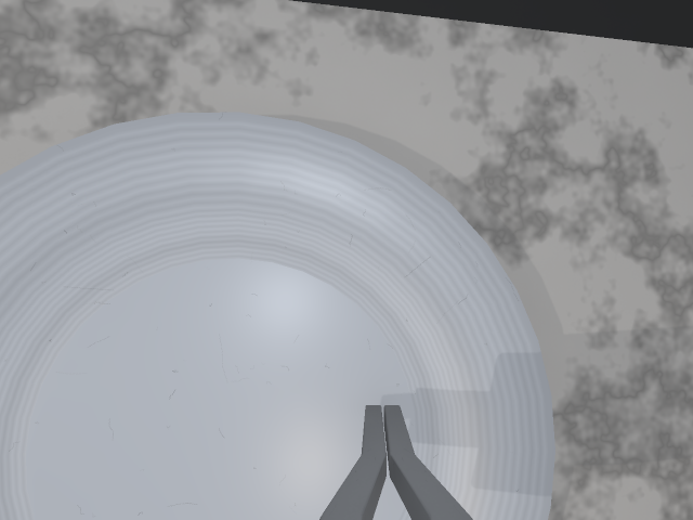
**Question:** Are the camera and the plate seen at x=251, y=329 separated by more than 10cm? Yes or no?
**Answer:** Yes

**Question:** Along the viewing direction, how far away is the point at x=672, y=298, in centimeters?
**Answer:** 19.1cm

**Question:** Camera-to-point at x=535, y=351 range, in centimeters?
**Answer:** 16.4cm

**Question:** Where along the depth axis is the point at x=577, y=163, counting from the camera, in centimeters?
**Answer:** 18.7cm

